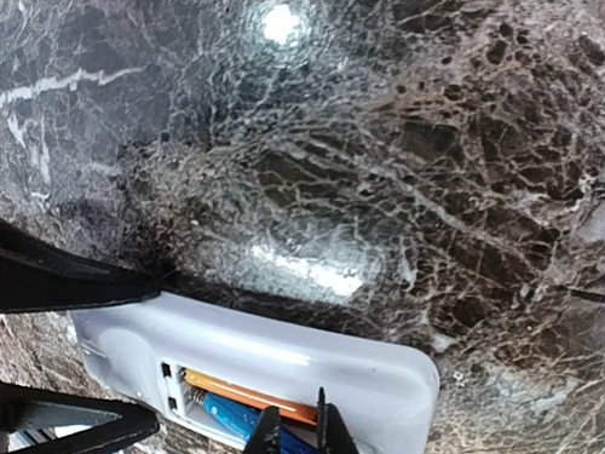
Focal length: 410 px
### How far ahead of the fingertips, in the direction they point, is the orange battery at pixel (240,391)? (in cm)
Around 1.3 centimeters forward.

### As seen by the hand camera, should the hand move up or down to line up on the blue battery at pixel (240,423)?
In the picture, down.

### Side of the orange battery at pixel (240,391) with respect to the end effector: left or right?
That's left.

